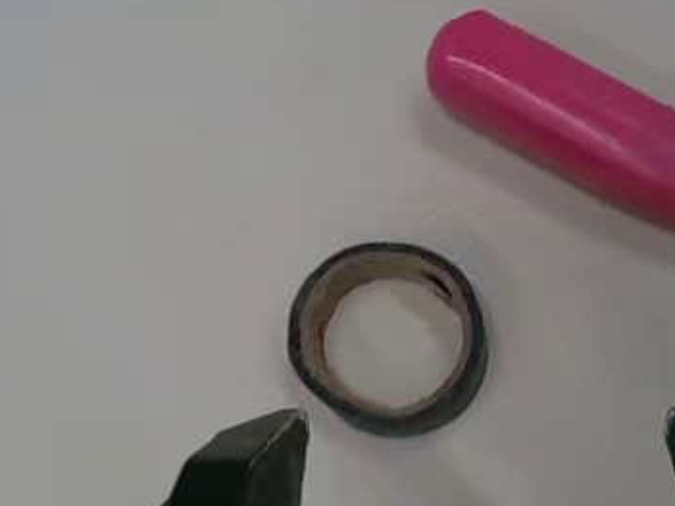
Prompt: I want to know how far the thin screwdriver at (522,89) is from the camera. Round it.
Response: 16 cm

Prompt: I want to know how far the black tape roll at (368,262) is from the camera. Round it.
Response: 17 cm

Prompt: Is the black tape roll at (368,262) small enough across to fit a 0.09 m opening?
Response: yes

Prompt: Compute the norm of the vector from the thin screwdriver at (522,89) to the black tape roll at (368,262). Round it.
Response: 5 cm

